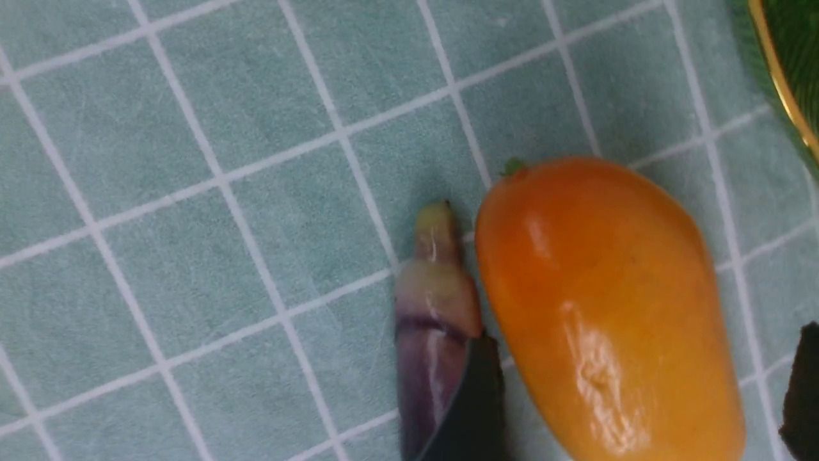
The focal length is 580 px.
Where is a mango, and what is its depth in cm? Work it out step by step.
Position in the image: (594, 287)
Edges: (505, 339), (718, 296)
Size in pixels = √((718 − 505)² + (339 − 296)²) = 217 px
Real size ≈ 6.1 cm
Depth = focal length × real size / size in pixels = 580 × 6.1 / 217 = 16.3 cm
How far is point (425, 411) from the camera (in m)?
0.17
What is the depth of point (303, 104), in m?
0.18
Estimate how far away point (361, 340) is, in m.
0.19
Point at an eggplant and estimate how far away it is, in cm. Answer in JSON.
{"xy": [435, 320], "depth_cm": 16.9}
